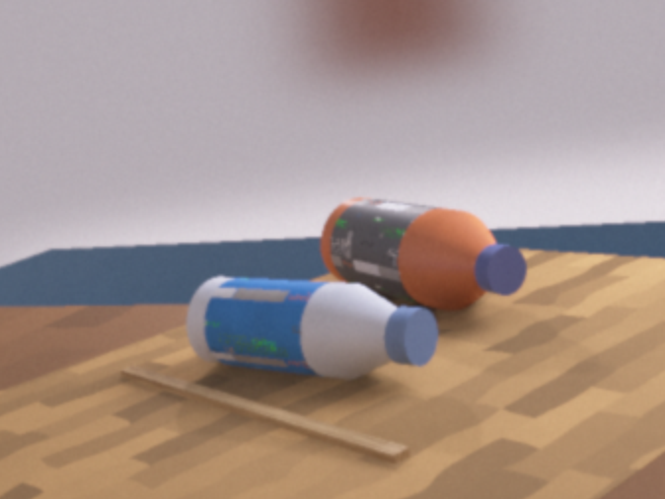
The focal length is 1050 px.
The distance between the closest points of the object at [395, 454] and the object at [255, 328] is 2 cm.
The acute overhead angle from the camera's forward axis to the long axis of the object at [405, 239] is 27°.
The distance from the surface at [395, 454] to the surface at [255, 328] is 15 cm.
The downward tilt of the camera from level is 12°.
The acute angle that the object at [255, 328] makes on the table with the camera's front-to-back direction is 49°.
